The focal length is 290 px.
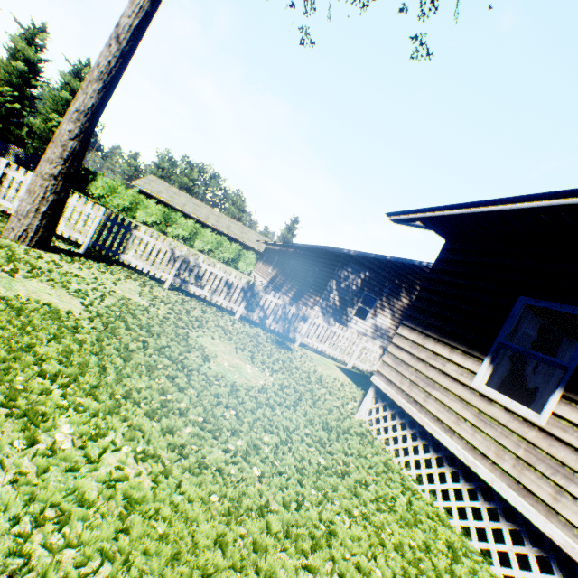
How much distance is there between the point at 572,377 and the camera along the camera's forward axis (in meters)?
3.57

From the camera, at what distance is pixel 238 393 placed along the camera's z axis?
186 inches

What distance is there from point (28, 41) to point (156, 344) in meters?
32.2

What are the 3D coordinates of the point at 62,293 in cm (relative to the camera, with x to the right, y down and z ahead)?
(-395, 9, 505)

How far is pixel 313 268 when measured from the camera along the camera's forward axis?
1755 centimetres

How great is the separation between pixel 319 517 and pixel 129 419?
7.25ft

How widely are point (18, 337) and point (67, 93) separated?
122 feet

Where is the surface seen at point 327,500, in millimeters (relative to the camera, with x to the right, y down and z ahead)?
(445, 2453, 3348)

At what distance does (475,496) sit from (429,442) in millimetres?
1851

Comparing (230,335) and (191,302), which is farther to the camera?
(191,302)

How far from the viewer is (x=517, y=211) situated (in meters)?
3.89

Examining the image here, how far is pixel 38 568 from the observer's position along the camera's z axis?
161cm

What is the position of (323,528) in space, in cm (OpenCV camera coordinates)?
(34, 235, 283)

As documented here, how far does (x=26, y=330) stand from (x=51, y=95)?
37461 mm

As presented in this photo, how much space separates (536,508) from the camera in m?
3.33

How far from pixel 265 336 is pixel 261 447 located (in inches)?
238

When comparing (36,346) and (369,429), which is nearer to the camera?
(36,346)

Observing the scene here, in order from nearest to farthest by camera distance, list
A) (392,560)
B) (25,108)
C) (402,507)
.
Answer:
(392,560) < (402,507) < (25,108)

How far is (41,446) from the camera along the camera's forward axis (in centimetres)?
222

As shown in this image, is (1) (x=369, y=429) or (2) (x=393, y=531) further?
(1) (x=369, y=429)

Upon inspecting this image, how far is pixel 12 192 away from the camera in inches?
307

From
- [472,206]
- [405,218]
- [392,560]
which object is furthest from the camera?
[405,218]

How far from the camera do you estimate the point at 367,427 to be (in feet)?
20.0
